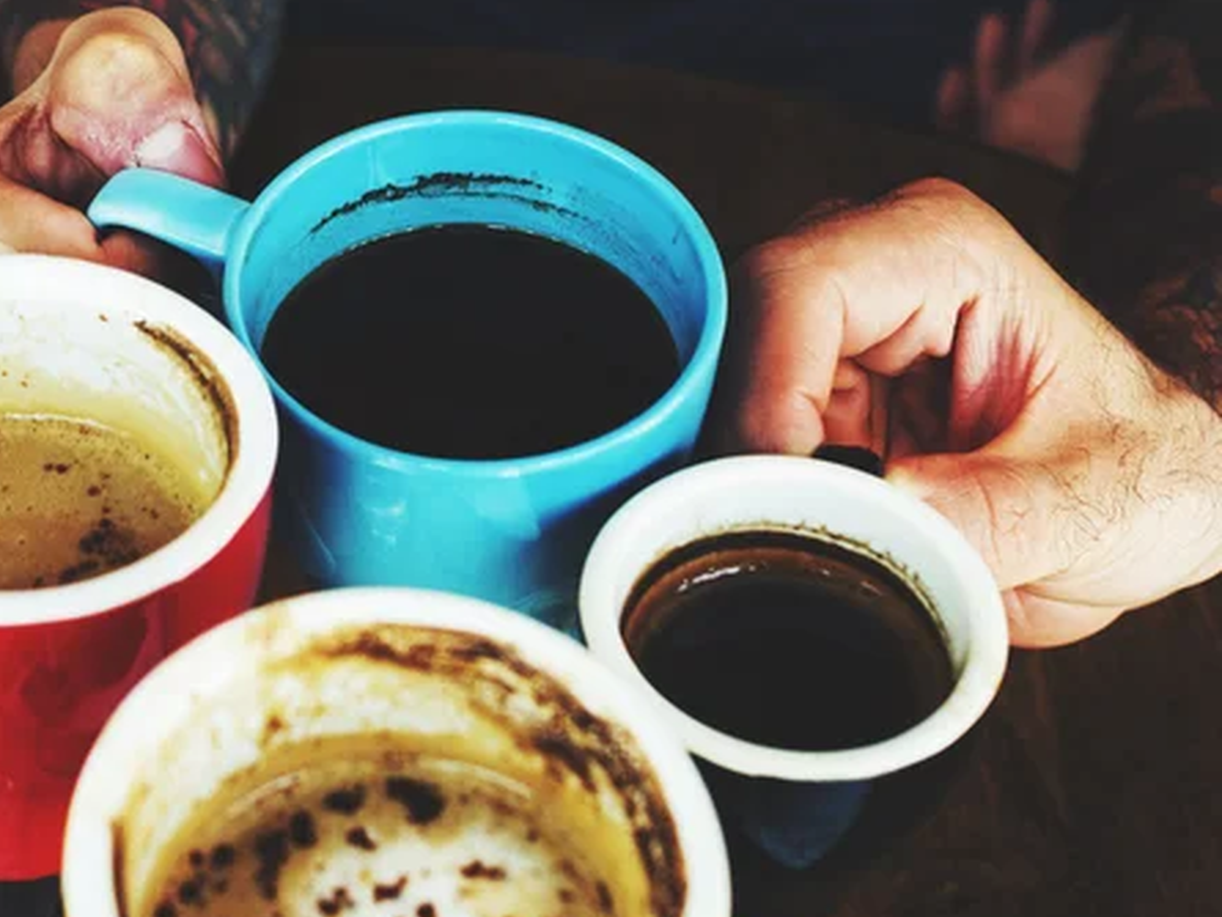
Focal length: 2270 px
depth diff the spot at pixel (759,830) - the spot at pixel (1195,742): -0.147 m
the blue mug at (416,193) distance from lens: 0.443 m
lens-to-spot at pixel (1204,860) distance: 0.476 m
